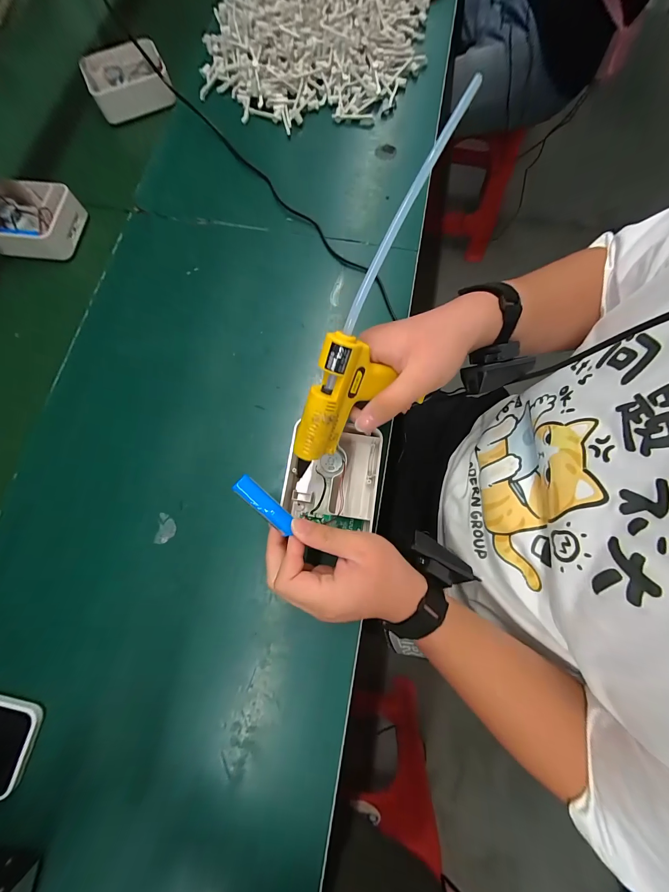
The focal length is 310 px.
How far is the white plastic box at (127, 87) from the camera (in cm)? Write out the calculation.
Endpoints: (89, 93), (165, 67)
Physical size ≈ 13.2 cm
Size in the image = sqrt((165 - 89)^2 + (93 - 67)^2) = 80 px
Depth = focal length * physical size / size in the image = 310 * 13.2 / 80 = 51.1 cm
